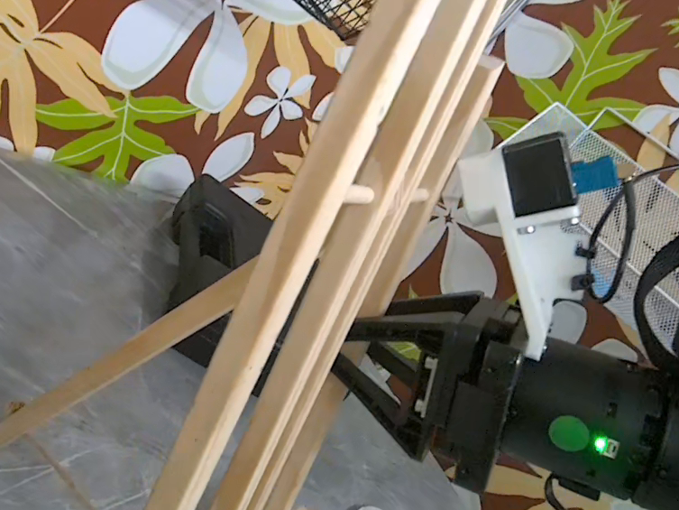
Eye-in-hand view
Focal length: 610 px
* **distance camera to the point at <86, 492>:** 0.363m
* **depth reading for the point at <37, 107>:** 0.564m
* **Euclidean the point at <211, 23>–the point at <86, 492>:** 0.451m
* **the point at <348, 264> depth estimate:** 0.222m
